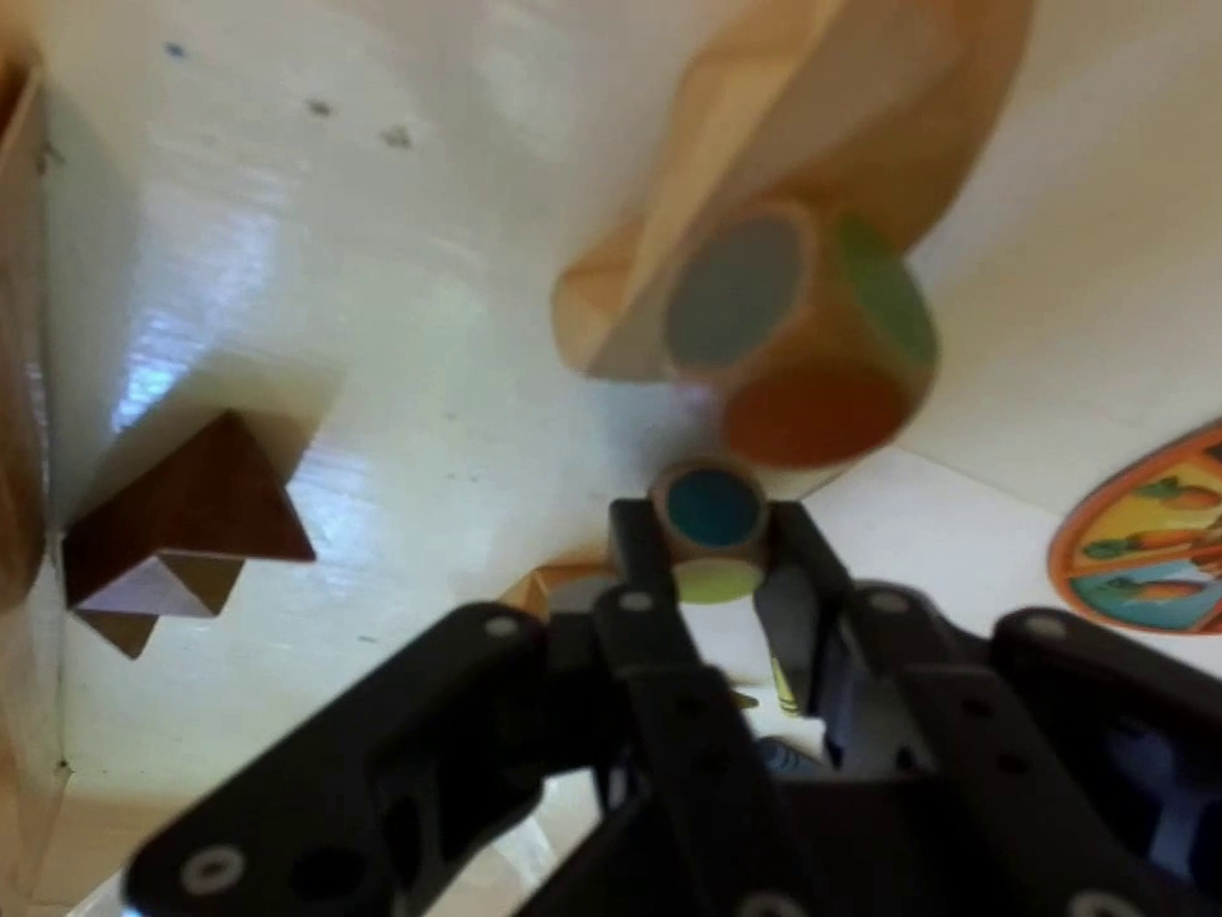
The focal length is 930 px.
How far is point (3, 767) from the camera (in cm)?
18.5
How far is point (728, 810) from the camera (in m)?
0.08
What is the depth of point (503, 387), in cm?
15.0
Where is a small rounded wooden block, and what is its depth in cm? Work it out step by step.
Location: (710, 504)
Endpoints: (696, 461), (737, 598)
Apparent size = √((737 − 696)² + (598 − 461)²) = 143 px
Physical size ≈ 2.5 cm
Depth = focal length × physical size ÷ apparent size = 930 × 2.5 ÷ 143 = 16.3 cm
